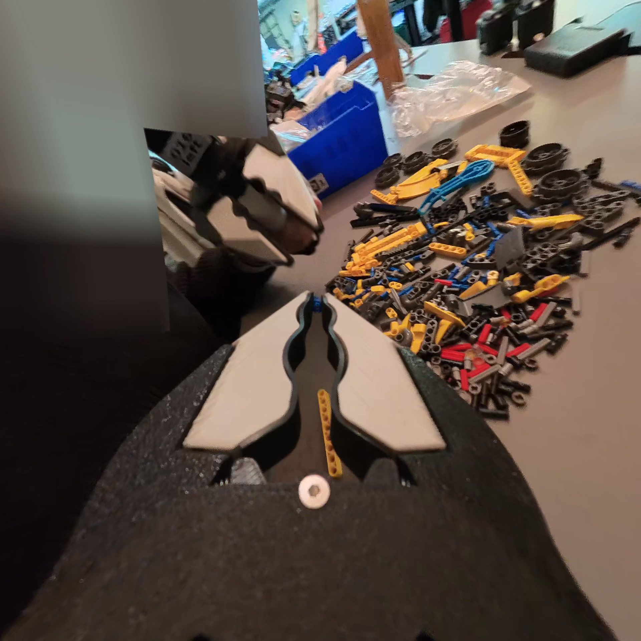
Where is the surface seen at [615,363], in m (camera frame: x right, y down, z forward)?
(0.176, 0.026, 0.161)

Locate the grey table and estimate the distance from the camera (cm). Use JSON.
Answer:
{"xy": [572, 468], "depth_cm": 14.4}

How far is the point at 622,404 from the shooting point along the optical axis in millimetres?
149

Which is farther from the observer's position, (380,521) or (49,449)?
(49,449)

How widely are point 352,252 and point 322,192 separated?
8.48 inches

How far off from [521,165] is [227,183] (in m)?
0.308

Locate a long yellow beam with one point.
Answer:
[328, 430]

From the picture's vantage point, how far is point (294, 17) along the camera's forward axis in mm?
4347

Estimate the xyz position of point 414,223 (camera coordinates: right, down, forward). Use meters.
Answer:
(0.118, -0.122, 0.339)

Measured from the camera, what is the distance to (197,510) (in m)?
0.049

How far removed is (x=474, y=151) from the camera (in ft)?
1.155

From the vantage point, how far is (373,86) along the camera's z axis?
99.3cm

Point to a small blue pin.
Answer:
(316, 303)

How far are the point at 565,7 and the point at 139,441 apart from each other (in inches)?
35.33

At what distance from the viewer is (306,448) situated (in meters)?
0.226

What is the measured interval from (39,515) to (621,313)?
0.379m

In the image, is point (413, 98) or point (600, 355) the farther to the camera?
point (413, 98)

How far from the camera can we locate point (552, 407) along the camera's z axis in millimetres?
163

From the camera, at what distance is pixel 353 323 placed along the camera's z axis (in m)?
0.108

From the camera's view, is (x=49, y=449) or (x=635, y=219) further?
(x=635, y=219)
